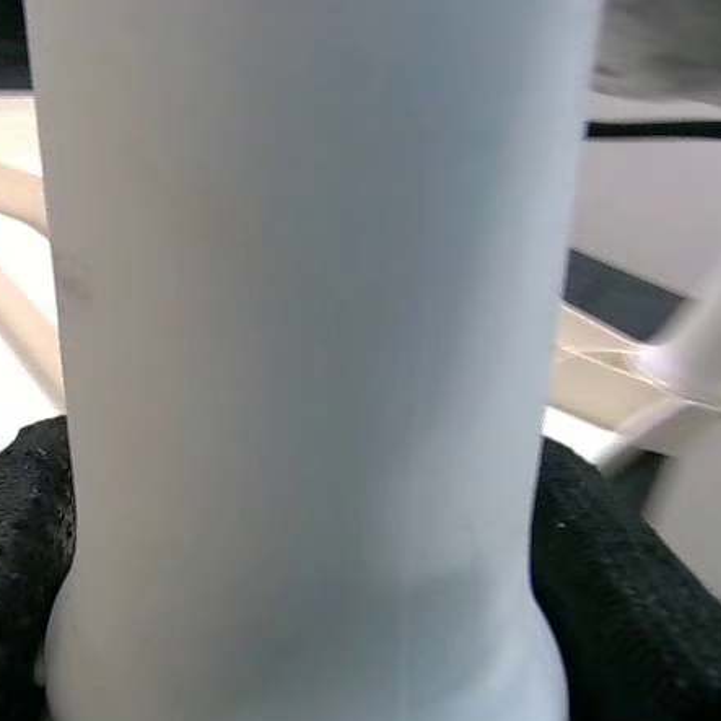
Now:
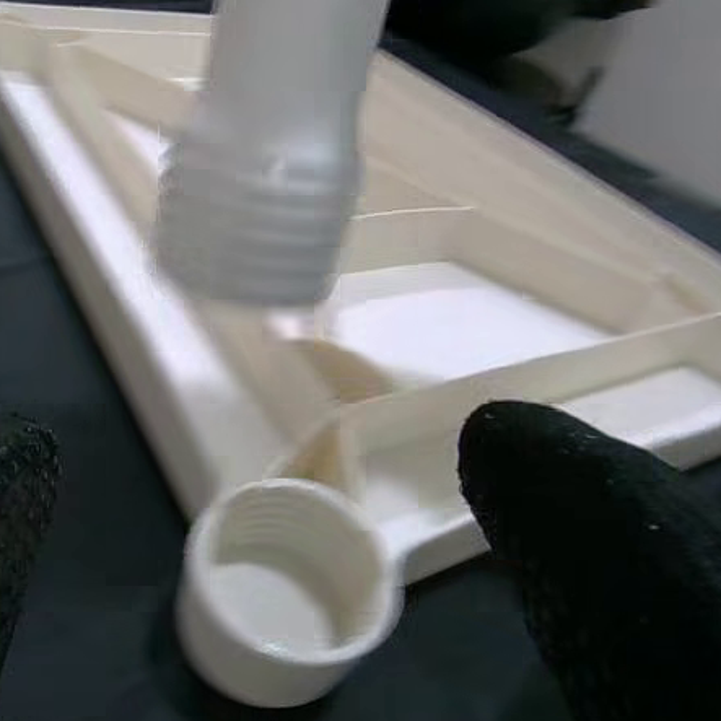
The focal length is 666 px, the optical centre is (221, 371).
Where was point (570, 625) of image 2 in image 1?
on the gripper
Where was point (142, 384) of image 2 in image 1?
hidden
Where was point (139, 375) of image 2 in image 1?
hidden
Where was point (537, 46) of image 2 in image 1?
hidden
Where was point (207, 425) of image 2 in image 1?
hidden
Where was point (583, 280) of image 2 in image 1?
hidden
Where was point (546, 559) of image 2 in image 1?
on the gripper
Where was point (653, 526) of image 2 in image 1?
on the gripper
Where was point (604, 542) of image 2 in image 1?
on the gripper
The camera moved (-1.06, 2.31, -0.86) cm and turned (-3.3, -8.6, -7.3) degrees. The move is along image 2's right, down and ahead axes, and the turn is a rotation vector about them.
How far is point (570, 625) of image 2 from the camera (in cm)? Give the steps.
Same point in image 1: it moves with the camera, so can't triangulate
Depth by eye ≈ 7.3 cm
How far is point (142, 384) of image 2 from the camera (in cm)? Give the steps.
Same point in image 1: hidden, so can't triangulate
Depth by eye ≈ 25.0 cm
